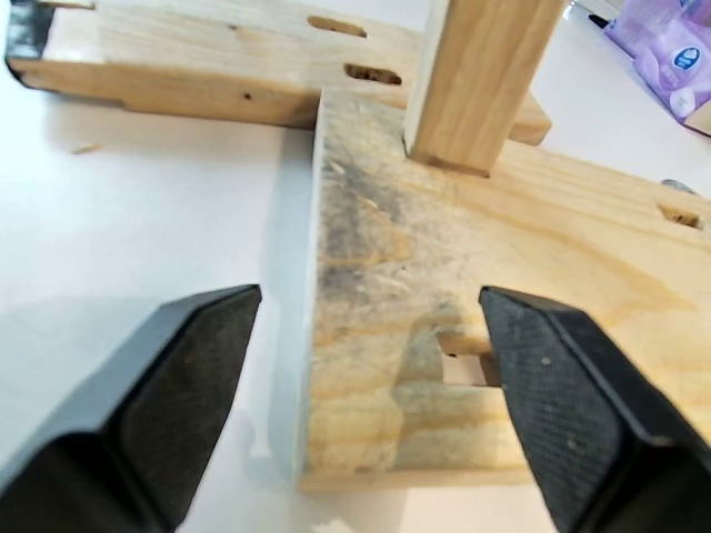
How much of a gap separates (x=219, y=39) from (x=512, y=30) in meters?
0.127

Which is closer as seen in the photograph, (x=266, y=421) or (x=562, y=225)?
(x=266, y=421)

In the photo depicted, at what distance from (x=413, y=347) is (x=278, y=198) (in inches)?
3.37

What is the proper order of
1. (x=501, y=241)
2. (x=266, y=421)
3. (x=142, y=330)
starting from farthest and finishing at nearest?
(x=501, y=241)
(x=266, y=421)
(x=142, y=330)

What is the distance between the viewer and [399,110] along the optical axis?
0.521 ft

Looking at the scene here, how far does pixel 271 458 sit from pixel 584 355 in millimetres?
83

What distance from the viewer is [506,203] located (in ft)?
0.474

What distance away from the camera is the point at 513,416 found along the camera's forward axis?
8.3 cm

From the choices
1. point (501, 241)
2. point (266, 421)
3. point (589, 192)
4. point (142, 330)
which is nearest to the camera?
point (142, 330)

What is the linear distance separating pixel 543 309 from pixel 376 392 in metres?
0.046

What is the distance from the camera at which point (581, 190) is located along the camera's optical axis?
6.49 inches

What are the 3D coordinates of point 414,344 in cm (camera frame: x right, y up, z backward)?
(1.6, -1.8, -9.9)

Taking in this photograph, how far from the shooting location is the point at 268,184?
14.4cm

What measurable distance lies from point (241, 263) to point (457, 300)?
0.251ft

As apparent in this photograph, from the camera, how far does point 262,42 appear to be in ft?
0.533

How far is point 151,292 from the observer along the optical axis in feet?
0.346

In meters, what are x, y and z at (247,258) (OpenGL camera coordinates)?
(-0.042, 0.009, -0.123)

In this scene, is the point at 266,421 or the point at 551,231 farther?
the point at 551,231

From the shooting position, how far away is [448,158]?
142 mm

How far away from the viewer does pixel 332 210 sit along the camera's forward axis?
11.6cm

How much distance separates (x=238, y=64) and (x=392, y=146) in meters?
0.077

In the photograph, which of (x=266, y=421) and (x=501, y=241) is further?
(x=501, y=241)

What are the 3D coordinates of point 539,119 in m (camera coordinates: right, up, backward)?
(0.100, 0.092, -0.191)
